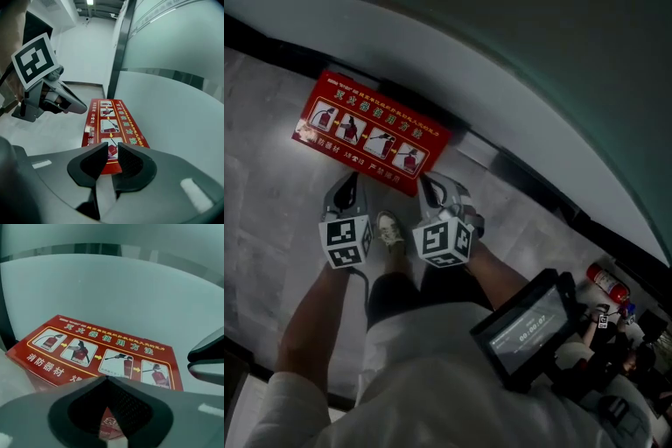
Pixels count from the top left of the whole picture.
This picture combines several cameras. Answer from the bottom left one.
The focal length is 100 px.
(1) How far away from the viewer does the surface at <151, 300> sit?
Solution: About 0.326 m
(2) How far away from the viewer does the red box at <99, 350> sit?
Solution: About 0.223 m
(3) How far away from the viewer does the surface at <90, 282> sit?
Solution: About 0.335 m
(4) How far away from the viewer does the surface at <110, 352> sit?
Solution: About 0.224 m
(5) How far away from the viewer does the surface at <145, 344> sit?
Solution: About 0.269 m
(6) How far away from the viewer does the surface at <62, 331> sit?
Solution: About 0.247 m
